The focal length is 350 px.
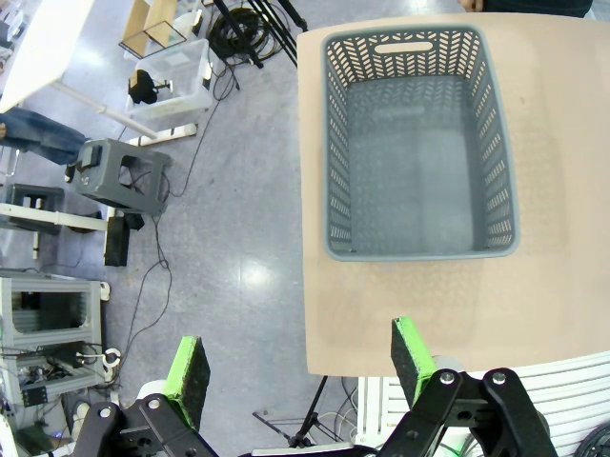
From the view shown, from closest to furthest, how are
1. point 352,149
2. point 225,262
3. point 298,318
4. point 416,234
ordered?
point 416,234, point 352,149, point 298,318, point 225,262

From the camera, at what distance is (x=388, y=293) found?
48.7 centimetres

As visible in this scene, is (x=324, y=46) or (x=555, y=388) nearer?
(x=324, y=46)

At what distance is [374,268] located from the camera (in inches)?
19.56

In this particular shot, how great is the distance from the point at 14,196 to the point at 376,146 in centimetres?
240.2

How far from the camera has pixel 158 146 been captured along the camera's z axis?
1.79 m

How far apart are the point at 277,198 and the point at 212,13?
4.403ft

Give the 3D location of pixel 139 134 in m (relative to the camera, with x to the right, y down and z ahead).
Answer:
(-1.002, -0.592, 1.893)

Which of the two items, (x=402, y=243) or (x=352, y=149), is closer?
(x=402, y=243)

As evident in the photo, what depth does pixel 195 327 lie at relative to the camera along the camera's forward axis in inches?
62.13

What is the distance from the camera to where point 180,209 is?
168.7 cm

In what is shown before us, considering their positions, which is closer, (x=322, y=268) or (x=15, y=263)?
(x=322, y=268)

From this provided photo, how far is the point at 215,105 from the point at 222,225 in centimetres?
64.6

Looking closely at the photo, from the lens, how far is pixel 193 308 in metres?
1.59

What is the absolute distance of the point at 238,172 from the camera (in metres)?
1.59

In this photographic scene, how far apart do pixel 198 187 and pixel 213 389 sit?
3.297 ft

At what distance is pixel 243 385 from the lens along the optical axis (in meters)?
1.47

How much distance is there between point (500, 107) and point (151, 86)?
188.0 cm

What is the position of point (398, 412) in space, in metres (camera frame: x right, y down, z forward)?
(0.186, 0.353, 0.591)

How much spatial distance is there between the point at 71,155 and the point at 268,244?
1396 millimetres

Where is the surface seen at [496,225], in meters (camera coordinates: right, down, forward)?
(0.246, -0.008, 0.394)

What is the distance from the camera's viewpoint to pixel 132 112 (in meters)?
1.73

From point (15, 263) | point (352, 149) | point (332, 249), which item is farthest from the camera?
point (15, 263)
